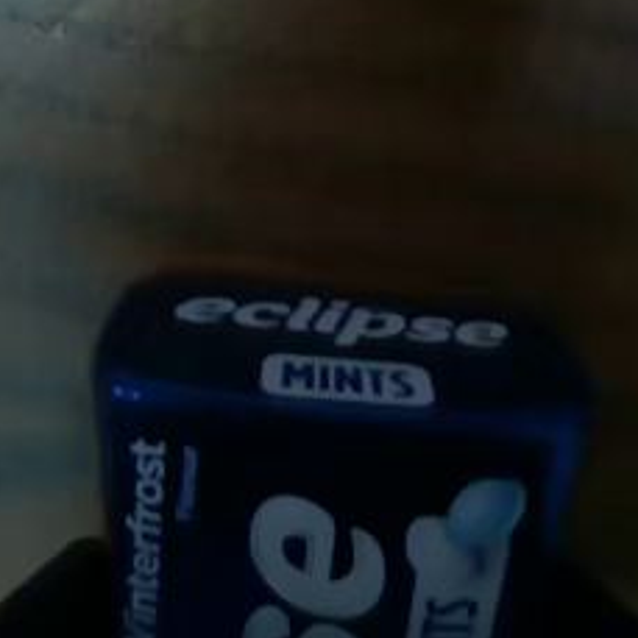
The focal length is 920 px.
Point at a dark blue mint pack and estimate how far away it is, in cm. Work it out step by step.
Location: (344, 427)
Opposite edges: (110, 516), (558, 516)
Size in pixels = 558 - 110 = 448 px
Physical size ≈ 3.5 cm
Depth = focal length * physical size / size in pixels = 920 * 3.5 / 448 = 7.2 cm
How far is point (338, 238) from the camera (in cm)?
8.7
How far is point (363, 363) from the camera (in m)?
0.072
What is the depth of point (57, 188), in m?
0.086
